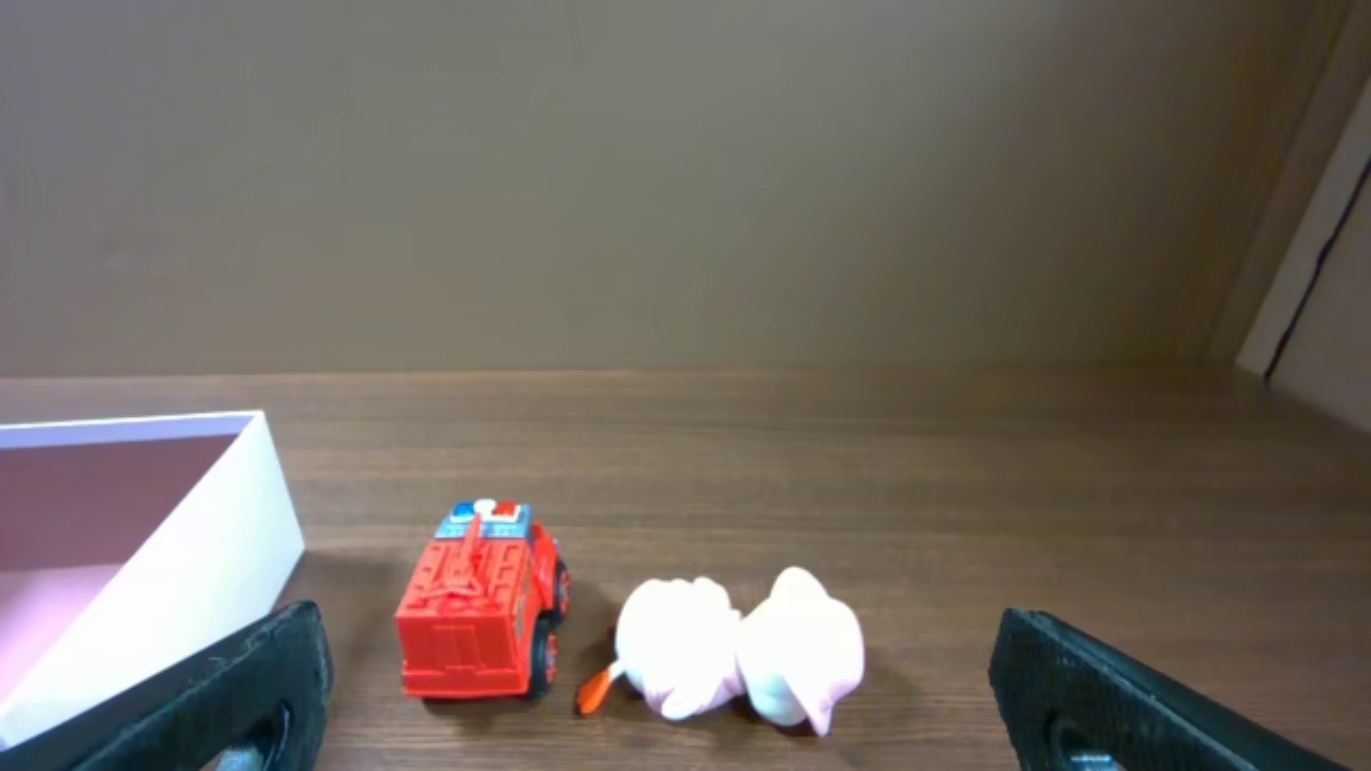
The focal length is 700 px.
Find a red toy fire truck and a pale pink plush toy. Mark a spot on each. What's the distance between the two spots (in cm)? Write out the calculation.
Red toy fire truck: pixel (480, 605), depth: about 27.1 cm
Pale pink plush toy: pixel (744, 647), depth: about 29.2 cm
Difference in the image plane: about 10.8 cm
Depth difference = 29.2 - 27.1 = 2.1 cm
Distance = sqrt(difference in the image plane^2 + depth difference^2) = sqrt(10.8^2 + 2.1^2) = 11.0 cm
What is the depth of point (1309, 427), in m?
0.546
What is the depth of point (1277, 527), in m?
0.426
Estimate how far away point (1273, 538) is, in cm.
41.5
